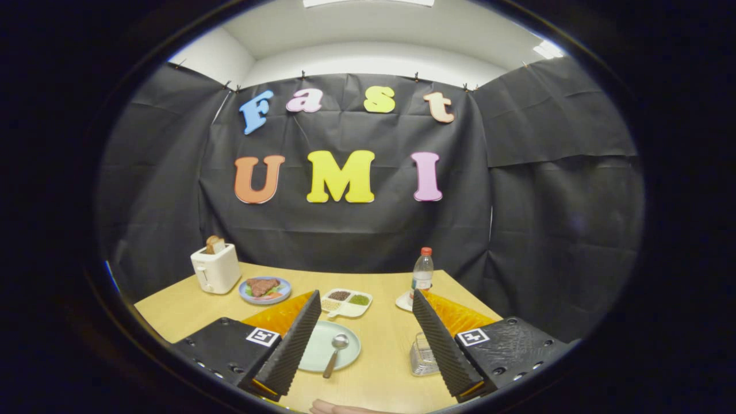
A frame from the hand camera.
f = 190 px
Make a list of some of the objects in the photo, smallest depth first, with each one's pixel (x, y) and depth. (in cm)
- metal spoon: [340, 341]; 32.7 cm
- white divided sauce dish: [344, 308]; 48.9 cm
- plastic bottle: [423, 269]; 49.7 cm
- cooked steak: [259, 287]; 49.7 cm
- blue plate: [284, 290]; 53.9 cm
- orange letter: [243, 190]; 84.9 cm
- pink letter: [307, 100]; 88.3 cm
- yellow letter: [379, 100]; 94.9 cm
- yellow letter: [355, 172]; 95.7 cm
- orange letter: [437, 103]; 96.9 cm
- pink letter: [427, 190]; 98.8 cm

